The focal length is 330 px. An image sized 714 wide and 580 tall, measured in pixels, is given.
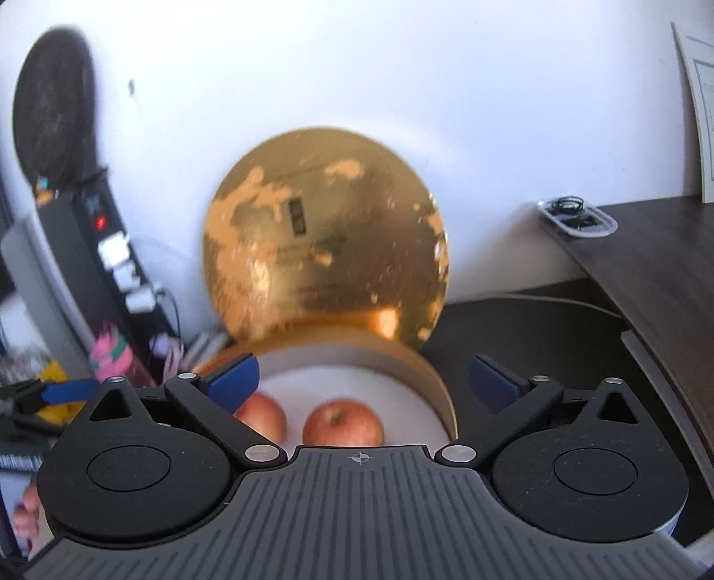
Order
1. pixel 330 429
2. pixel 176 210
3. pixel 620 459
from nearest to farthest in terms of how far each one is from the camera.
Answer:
pixel 620 459, pixel 330 429, pixel 176 210

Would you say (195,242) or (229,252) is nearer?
(229,252)

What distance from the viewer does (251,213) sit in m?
0.445

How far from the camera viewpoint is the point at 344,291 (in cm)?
43.8

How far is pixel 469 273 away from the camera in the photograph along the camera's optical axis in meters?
0.526

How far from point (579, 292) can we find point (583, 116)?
28.5 centimetres

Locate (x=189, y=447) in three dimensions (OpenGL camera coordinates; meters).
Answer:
(-0.036, -0.034, -0.056)

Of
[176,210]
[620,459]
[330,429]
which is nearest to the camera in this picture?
[620,459]

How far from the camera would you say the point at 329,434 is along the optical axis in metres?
0.278

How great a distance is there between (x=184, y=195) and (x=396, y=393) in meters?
0.477

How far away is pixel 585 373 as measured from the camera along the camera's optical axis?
0.338 metres

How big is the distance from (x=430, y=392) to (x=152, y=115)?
61.2 centimetres

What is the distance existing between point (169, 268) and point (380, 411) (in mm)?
504

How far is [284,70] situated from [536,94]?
0.365 m

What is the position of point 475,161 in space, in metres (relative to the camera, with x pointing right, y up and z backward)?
(0.160, 0.176, -0.440)

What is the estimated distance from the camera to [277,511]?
0.043 meters

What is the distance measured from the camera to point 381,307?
43.1 centimetres

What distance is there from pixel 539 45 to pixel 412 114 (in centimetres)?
22.7

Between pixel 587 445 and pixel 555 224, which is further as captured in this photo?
pixel 555 224

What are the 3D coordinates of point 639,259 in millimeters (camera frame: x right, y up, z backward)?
(320, 27, -290)

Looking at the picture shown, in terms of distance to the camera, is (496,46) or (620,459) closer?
(620,459)

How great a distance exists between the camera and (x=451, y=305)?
1.793 feet

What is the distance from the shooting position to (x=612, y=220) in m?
0.341
